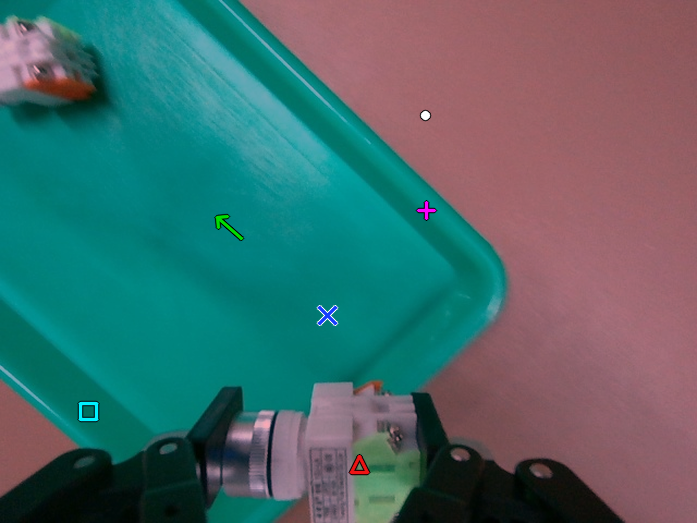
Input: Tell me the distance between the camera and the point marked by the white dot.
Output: 227 millimeters.
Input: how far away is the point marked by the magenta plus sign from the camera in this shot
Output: 214 millimeters.
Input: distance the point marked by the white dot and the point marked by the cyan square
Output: 267 millimeters.
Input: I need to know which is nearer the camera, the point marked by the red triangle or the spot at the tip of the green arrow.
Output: The point marked by the red triangle.
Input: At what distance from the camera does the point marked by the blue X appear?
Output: 250 millimeters.
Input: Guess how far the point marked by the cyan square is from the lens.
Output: 259 millimeters.
